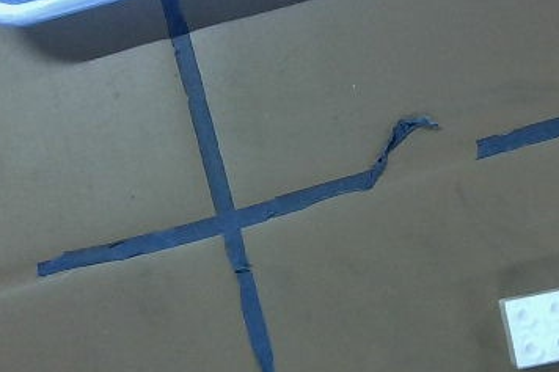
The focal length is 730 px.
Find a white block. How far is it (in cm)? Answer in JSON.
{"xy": [542, 333], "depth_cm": 34.9}
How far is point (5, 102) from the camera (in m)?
0.39
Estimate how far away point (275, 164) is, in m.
0.38
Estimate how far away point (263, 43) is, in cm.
38.8
